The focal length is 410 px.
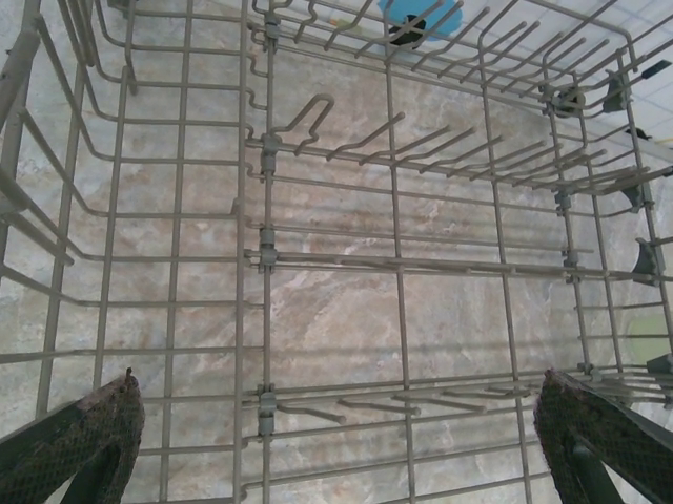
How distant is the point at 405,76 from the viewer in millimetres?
405

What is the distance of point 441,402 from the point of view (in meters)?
0.36

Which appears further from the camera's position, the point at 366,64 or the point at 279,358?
the point at 366,64

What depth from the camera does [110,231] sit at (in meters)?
0.26

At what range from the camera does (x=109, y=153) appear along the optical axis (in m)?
0.31

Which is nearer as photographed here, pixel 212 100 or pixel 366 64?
pixel 212 100

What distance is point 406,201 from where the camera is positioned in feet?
1.30

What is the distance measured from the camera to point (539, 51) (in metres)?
0.45

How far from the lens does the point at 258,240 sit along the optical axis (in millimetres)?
332

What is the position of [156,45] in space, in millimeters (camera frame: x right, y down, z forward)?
(-148, -172, 338)

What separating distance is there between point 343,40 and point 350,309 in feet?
0.87

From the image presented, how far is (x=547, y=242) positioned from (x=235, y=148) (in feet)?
1.12

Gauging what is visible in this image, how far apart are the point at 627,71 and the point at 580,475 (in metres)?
0.49

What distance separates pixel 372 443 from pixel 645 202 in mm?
350

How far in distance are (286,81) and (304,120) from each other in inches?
1.58

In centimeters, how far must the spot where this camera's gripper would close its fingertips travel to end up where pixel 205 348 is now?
22.5

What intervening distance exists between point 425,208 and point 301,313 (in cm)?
16.2

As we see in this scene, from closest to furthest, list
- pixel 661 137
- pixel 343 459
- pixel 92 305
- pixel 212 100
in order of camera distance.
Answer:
pixel 92 305 → pixel 343 459 → pixel 212 100 → pixel 661 137

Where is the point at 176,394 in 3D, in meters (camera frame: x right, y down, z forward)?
(-0.112, 0.099, 0.288)

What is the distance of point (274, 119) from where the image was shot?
363 mm

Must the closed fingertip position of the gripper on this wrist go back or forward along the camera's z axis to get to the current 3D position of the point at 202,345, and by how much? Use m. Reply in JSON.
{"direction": "forward", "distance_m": 0.205}

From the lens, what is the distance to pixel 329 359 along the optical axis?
0.33m

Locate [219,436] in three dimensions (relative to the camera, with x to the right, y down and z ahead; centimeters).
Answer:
(-8.3, 13.0, 29.2)

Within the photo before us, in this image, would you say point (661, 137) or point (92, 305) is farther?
point (661, 137)

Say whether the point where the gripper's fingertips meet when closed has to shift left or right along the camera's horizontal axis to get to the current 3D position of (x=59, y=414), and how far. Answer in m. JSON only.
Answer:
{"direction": "left", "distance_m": 0.050}

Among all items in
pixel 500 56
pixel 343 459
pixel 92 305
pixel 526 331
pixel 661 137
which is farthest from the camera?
pixel 661 137

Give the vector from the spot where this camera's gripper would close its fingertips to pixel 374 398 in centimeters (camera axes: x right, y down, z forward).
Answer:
(3.1, 8.6, 24.2)
